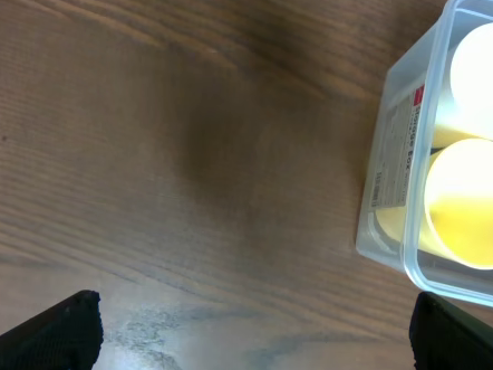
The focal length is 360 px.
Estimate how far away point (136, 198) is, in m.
0.274
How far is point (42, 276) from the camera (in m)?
0.259
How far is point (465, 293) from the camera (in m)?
0.202
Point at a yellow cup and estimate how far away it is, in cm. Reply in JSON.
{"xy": [477, 227], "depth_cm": 24.3}
